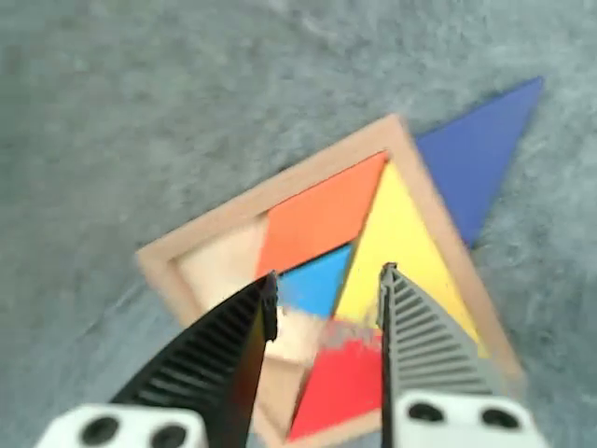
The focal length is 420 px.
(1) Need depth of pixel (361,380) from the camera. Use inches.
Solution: It's roughly 7.1 in from the lens.
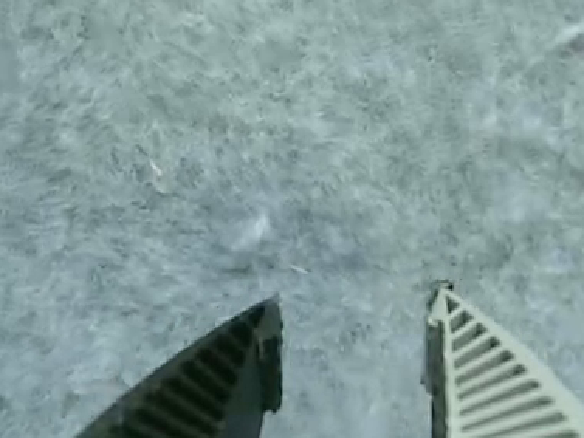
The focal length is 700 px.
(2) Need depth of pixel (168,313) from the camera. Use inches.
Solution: It's roughly 6.0 in from the lens.
